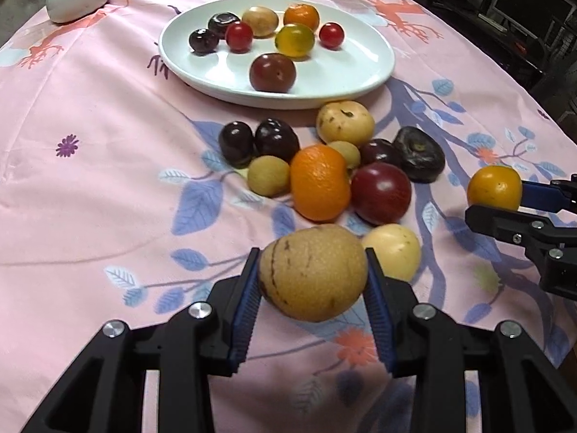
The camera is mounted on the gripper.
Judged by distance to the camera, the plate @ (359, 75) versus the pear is farther.
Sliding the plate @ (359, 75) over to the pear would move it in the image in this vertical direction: down.
